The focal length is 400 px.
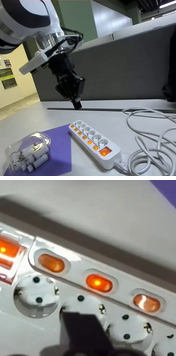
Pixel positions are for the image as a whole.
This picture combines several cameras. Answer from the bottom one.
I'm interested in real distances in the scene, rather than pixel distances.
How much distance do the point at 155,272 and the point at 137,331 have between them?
0.055 metres

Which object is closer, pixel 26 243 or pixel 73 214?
pixel 26 243

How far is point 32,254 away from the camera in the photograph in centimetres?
32.4

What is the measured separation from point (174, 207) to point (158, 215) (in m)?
0.014

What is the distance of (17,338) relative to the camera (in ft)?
1.254

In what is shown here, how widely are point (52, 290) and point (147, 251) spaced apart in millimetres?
89

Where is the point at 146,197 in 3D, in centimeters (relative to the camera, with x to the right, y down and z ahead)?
(4.7, -5.8, 35.2)

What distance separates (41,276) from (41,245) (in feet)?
0.096

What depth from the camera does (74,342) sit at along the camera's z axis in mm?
142

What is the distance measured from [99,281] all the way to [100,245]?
0.132ft

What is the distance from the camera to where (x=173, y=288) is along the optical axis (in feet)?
1.146

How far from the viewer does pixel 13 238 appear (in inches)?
12.47

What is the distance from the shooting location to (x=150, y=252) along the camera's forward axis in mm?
365

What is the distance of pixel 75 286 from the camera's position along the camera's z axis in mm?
333

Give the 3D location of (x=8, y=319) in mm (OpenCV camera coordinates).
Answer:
(-76, 49, 376)

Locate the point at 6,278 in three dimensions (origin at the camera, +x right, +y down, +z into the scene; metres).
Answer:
(-0.067, 0.008, 0.325)

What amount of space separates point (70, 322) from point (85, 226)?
0.204 m

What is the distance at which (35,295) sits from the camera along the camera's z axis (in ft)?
1.145

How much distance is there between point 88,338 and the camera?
0.146 metres
